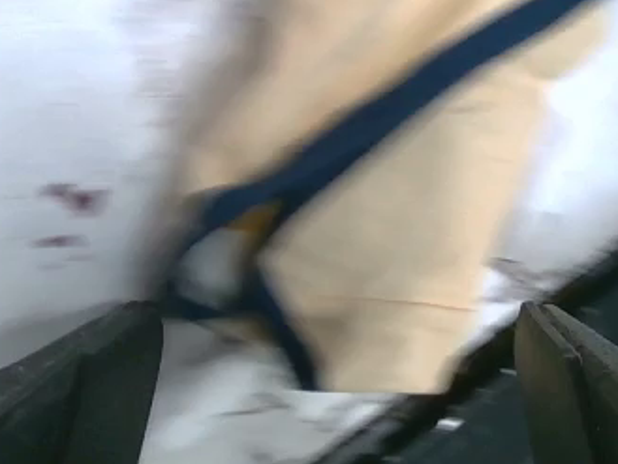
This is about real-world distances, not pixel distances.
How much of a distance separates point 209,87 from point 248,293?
4.7cm

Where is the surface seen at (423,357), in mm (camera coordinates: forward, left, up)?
(179, -28, -31)

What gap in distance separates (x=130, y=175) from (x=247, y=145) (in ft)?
0.079

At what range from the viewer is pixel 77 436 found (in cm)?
11.0

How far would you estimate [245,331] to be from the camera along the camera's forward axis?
16.8 cm

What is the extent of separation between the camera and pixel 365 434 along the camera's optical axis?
20.6cm

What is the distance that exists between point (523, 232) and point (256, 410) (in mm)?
91

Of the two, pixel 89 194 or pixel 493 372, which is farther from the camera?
pixel 493 372

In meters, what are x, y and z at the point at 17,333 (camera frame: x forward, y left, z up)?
(0.146, 0.055, -0.019)

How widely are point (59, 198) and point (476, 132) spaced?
92 mm

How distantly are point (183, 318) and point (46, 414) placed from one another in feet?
0.206

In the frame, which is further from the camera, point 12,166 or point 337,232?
point 337,232

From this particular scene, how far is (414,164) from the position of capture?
16.5 cm

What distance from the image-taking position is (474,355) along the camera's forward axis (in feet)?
0.718

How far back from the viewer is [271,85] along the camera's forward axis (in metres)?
0.151

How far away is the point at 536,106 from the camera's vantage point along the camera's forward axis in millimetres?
185

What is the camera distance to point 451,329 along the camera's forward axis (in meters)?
0.182

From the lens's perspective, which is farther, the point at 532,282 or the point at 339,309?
the point at 532,282

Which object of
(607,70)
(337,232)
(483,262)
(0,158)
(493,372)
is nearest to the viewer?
(0,158)

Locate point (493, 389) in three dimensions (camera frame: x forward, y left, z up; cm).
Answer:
(22.7, -5.8, -4.9)

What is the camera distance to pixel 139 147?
146 mm

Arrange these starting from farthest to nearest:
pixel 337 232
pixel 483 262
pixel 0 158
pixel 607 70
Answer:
pixel 607 70 → pixel 483 262 → pixel 337 232 → pixel 0 158

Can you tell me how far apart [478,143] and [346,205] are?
36mm
